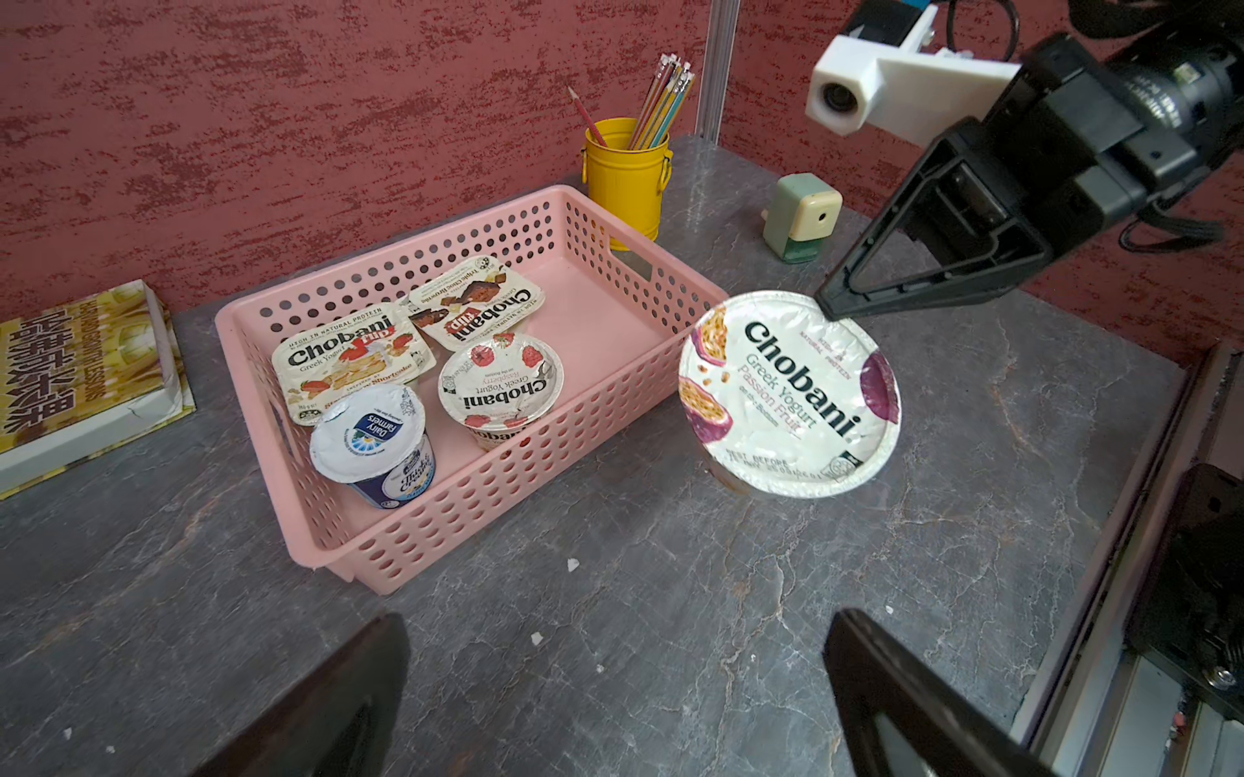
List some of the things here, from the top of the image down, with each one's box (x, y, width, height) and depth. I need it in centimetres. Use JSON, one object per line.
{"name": "yellow metal bucket", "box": [582, 118, 91, 122], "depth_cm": 49.8}
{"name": "green pencil sharpener", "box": [762, 173, 80, 91], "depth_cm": 49.5}
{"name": "pink plastic basket", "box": [216, 186, 509, 408], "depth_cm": 48.0}
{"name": "rectangular yogurt package", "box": [400, 254, 145, 98], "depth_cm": 42.5}
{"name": "rectangular yogurt package", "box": [272, 302, 163, 124], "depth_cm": 36.1}

